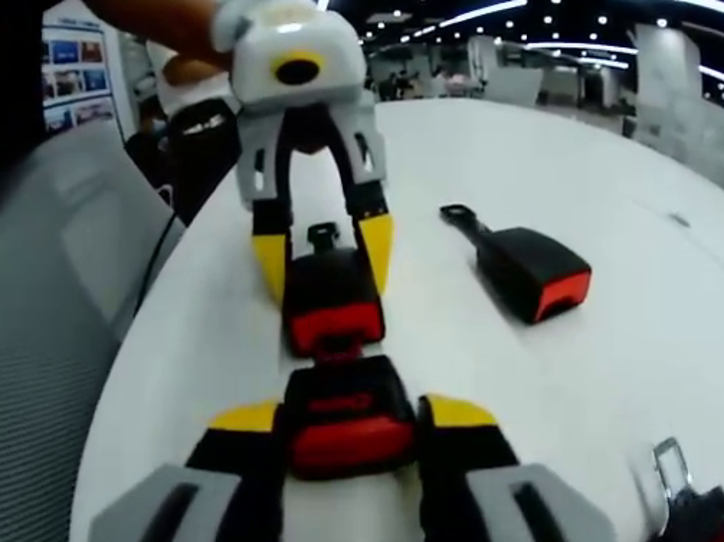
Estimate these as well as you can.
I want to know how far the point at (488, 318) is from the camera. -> Around 0.162 metres.
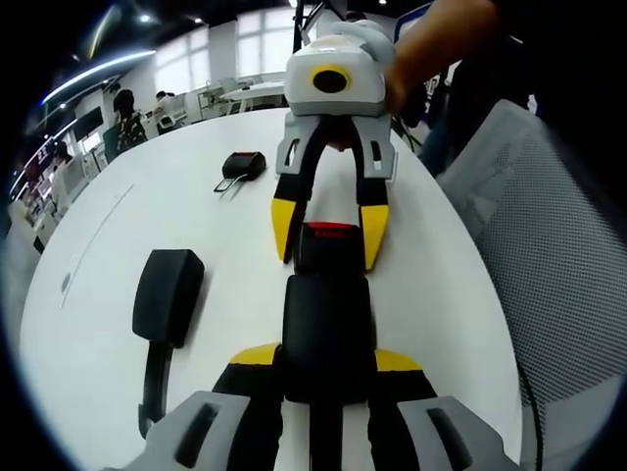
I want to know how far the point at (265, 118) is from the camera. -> Around 0.472 metres.
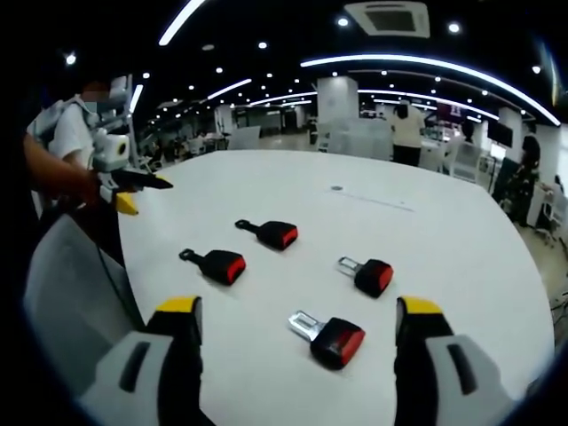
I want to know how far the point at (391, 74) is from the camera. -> Around 3.793 metres.
